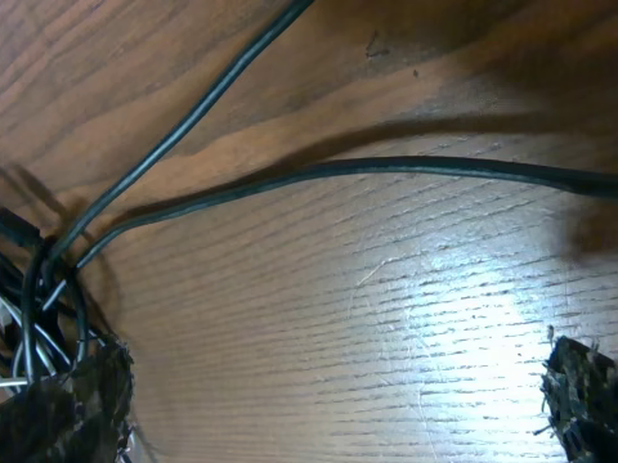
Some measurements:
Estimate the true distance between point (x=27, y=149) and point (x=124, y=322). Reply in plain English.
~9.4 centimetres
What is the distance between point (x=70, y=135) and point (x=205, y=353), measured point to point? Reply in plain English.
11.3 centimetres
From the camera's point of view, which is nearer: point (x=124, y=322) or point (x=70, y=135)? Reply in plain English.
Point (x=70, y=135) is nearer.
At what distance from the camera does point (x=205, y=353) appear? Reply in plain English.
Estimated at 19.5 centimetres.
